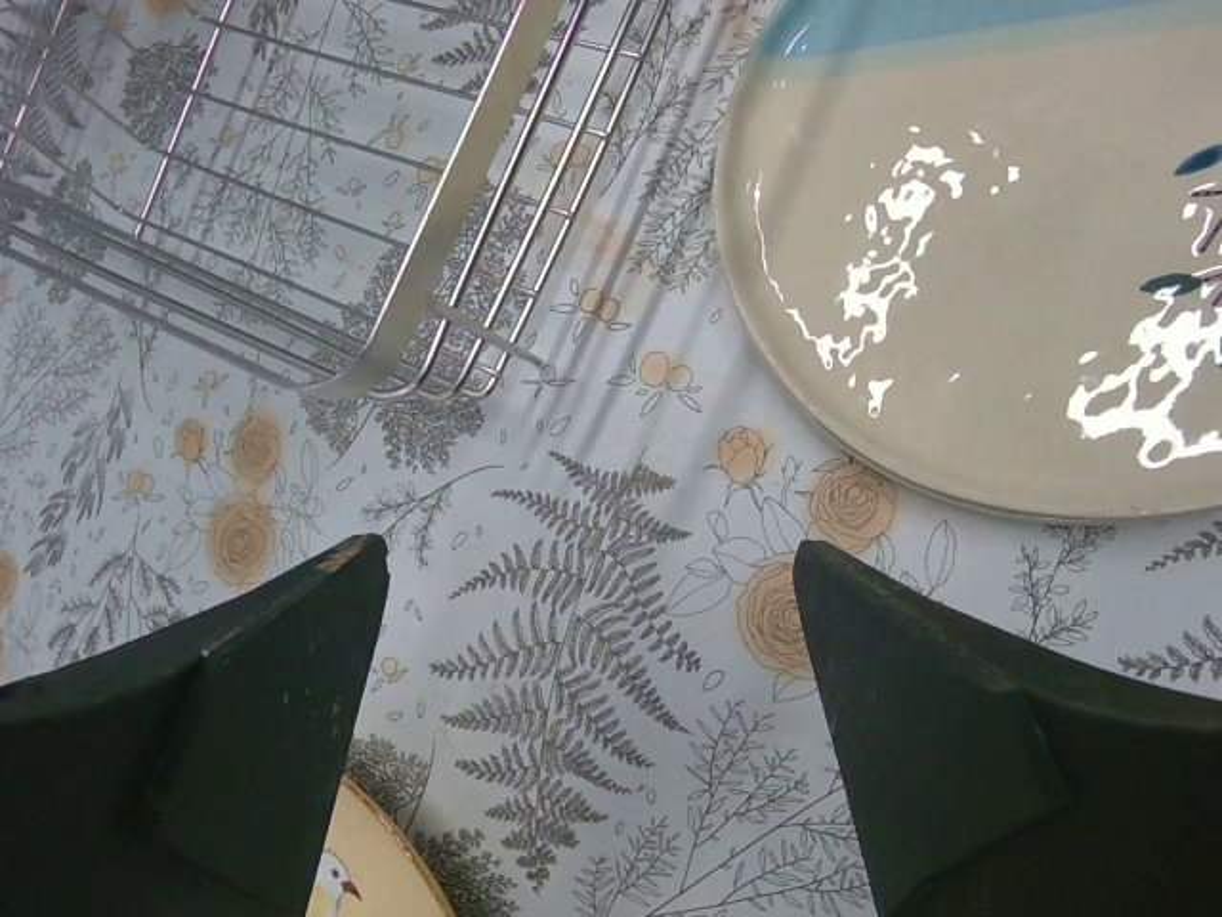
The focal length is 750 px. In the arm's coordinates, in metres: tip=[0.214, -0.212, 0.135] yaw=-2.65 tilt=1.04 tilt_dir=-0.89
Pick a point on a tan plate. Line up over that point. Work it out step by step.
Tan plate: pixel (371, 874)
Spot straight below the gripper: (700, 560)
Gap right in the image ≈ -0.125 m
Gap up in the image ≈ -0.117 m
Image right, in the arm's axes = (cos(yaw), sin(yaw)) = (cos(-2.65), sin(-2.65)) = (-0.882, -0.472)
Image up, in the arm's axes = (-sin(yaw), cos(yaw)) = (0.472, -0.882)
Move = gap right · image right + gap up · image up = -0.125 · (-0.882, -0.472) + (-0.117) · (0.472, -0.882) = (0.055, 0.162) m
New position = tip + move = (0.214, -0.212) + (0.055, 0.162) = (0.269, -0.050) m
Distance to move = √(0.055² + 0.162²) = 0.171 m
Lined up before the move (within 0.02 m)? 0.171 ≥ 0.02, so no
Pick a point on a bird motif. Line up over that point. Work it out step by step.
Bird motif: pixel (333, 883)
Spot straight below the gripper: (700, 560)
Gap right in the image ≈ -0.144 m
Gap up in the image ≈ -0.123 m
Image right, in the arm's axes = (cos(yaw), sin(yaw)) = (cos(-2.65), sin(-2.65)) = (-0.882, -0.472)
Image up, in the arm's axes = (-sin(yaw), cos(yaw)) = (0.472, -0.882)
Move = gap right · image right + gap up · image up = -0.144 · (-0.882, -0.472) + (-0.123) · (0.472, -0.882) = (0.069, 0.176) m
New position = tip + move = (0.214, -0.212) + (0.069, 0.176) = (0.283, -0.036) m
Distance to move = √(0.069² + 0.176²) = 0.189 m
Lined up before the move (within 0.02 m)? 0.189 ≥ 0.02, so no
